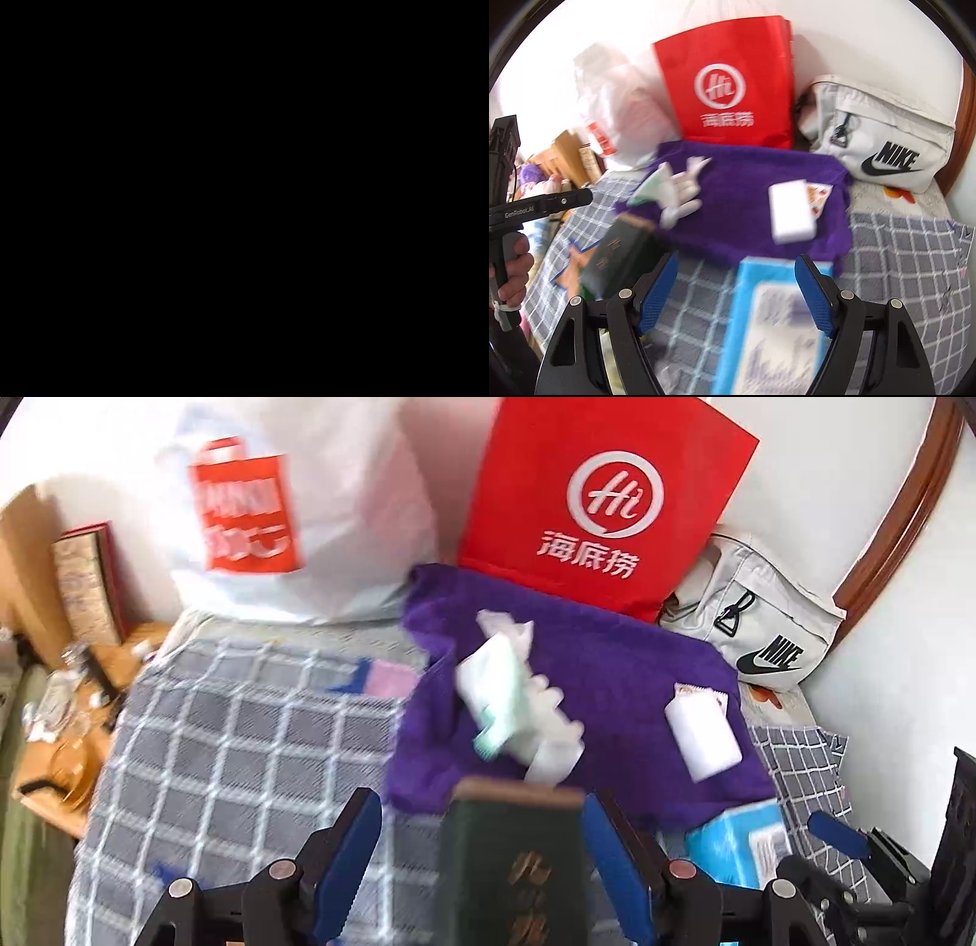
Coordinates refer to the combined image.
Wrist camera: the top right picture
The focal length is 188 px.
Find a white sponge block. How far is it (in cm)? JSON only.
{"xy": [790, 209], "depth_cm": 22.7}
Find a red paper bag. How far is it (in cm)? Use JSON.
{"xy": [730, 85], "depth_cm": 25.8}
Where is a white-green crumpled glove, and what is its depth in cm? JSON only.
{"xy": [678, 189], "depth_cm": 29.2}
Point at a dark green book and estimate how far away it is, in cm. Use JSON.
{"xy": [614, 252], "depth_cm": 19.5}
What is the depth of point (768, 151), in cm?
32.4
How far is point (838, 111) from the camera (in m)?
0.25
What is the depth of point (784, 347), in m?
0.12
